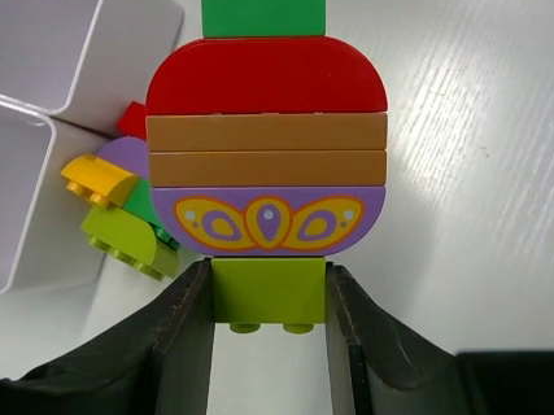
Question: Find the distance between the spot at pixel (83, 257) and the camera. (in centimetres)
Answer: 30.2

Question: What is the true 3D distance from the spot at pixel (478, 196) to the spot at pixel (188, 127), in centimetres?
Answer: 17.4

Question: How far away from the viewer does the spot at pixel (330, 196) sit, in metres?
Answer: 0.133

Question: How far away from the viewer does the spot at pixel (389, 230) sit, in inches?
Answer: 10.5

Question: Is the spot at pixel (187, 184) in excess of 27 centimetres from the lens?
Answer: nope

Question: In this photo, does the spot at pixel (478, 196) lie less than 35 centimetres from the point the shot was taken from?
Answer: yep

